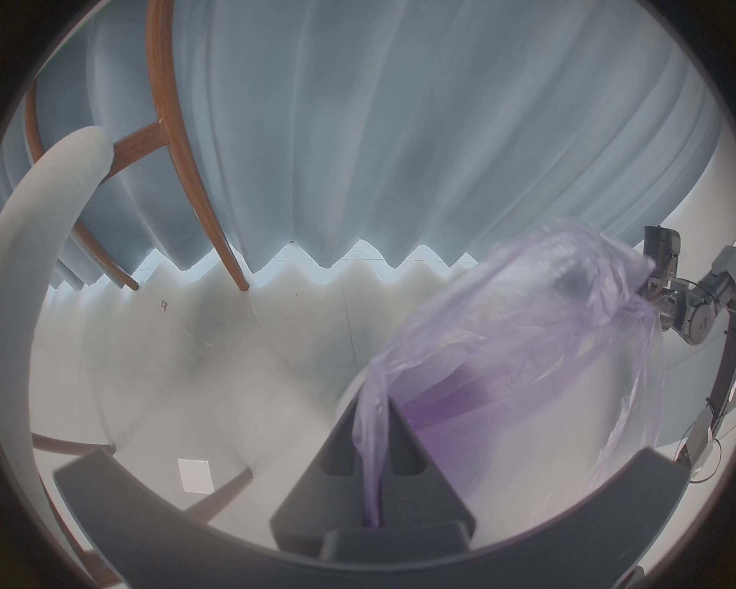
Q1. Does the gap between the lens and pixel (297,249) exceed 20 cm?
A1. yes

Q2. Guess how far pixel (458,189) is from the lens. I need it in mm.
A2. around 359 mm

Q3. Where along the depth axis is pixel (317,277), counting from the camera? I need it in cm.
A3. around 52.9 cm

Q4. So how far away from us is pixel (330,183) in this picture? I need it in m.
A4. around 0.310 m

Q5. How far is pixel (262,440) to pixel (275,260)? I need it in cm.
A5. around 43.7 cm

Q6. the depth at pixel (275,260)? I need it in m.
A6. around 0.516 m

